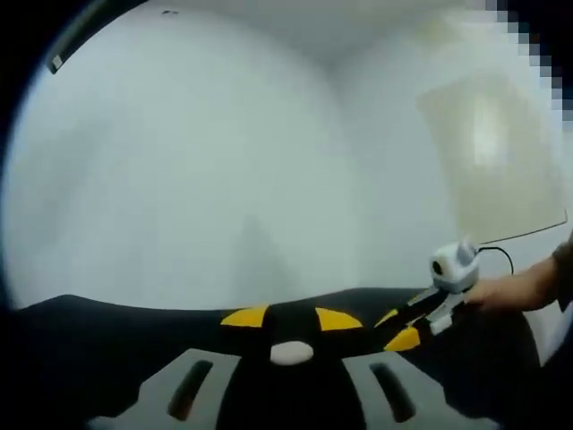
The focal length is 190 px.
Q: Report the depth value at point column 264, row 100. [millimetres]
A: 748 mm
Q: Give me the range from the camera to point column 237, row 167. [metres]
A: 0.626 m
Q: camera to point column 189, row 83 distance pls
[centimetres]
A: 54.0 cm
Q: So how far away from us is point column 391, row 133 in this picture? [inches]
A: 31.5 in
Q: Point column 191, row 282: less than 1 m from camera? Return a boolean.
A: true
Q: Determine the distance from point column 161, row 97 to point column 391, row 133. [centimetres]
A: 104.9 cm
